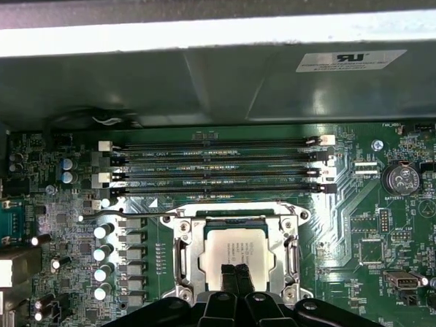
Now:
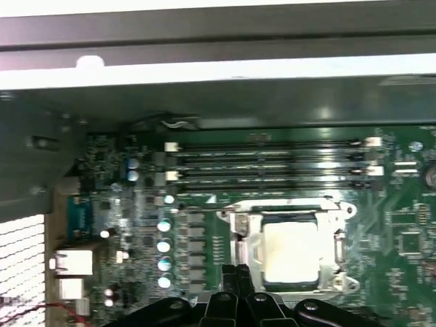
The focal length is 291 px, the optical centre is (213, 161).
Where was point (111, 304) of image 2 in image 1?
[40, 317]
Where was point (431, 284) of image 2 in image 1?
[394, 296]
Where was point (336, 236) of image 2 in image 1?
[288, 243]
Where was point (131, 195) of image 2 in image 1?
[67, 198]
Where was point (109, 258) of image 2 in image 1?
[43, 267]
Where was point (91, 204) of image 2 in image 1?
[24, 208]
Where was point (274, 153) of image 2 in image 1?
[221, 153]
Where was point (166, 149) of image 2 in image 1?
[100, 148]
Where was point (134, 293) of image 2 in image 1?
[69, 305]
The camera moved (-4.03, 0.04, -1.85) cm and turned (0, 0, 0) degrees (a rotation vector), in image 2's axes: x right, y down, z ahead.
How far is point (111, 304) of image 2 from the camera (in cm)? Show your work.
In image 1: (40, 317)
Lens distortion: small
Corrected for the turn = (40, 317) rotated by (0, 0, 0) degrees = (40, 317)
Shift in x = 40 - 111 = -71 px
Pixels from centre = 40 - 213 = -173 px
Depth = (focal length * move right - pixels from centre * move ahead) / shift = (291 * (-4.03) - (-173) * (-1.85)) / (-71) = (-1172.73 - 320.05) / (-71) = -1492.78 / (-71) = 21.0 cm
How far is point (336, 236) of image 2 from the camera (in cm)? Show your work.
In image 1: (288, 243)
Lens distortion: small
Corrected for the turn = (288, 243) rotated by (0, 0, 0) degrees = (288, 243)
Shift in x = 288 - 336 = -48 px
Pixels from centre = 288 - 213 = 75 px
Depth = (focal length * move right - pixels from centre * move ahead) / shift = (291 * (-4.03) - 75 * (-1.85)) / (-48) = (-1172.73 - (-138.75)) / (-48) = -1033.98 / (-48) = 21.5 cm
